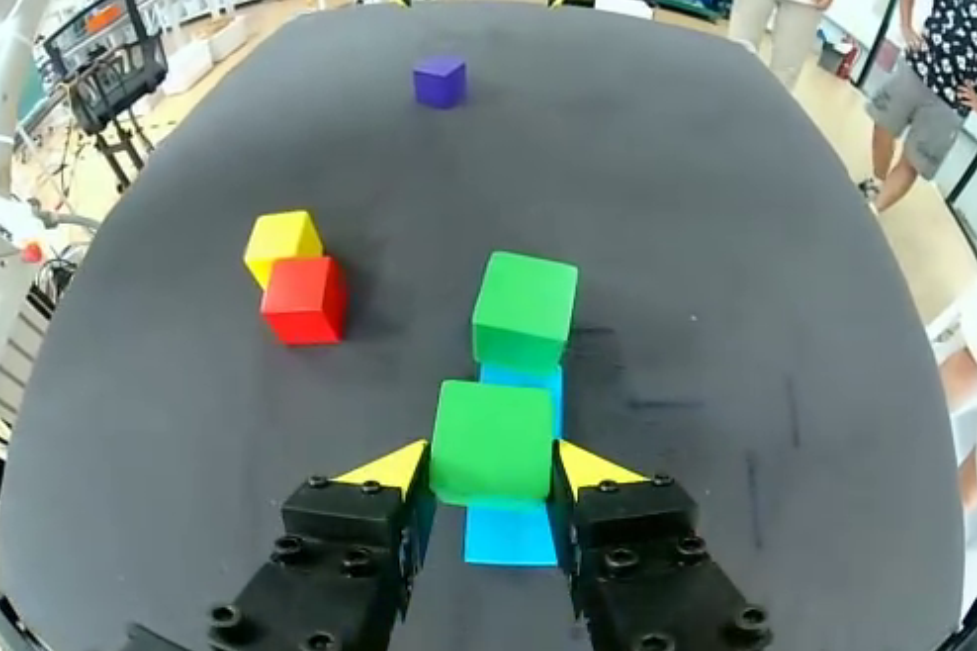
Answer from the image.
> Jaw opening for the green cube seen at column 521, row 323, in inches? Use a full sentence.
A grasp on the green cube seen at column 521, row 323 requires a jaw opening of about 1.2 in.
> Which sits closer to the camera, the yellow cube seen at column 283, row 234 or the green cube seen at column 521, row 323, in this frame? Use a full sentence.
Between the yellow cube seen at column 283, row 234 and the green cube seen at column 521, row 323, the lens is nearest to the green cube.
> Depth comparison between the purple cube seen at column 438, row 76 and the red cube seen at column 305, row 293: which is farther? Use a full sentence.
Seen from the camera, of the purple cube seen at column 438, row 76 and the red cube seen at column 305, row 293 the further one is the purple cube.
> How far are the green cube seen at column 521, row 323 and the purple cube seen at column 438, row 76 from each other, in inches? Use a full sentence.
The Euclidean distance from the green cube seen at column 521, row 323 to the purple cube seen at column 438, row 76 measures 9.2 in.
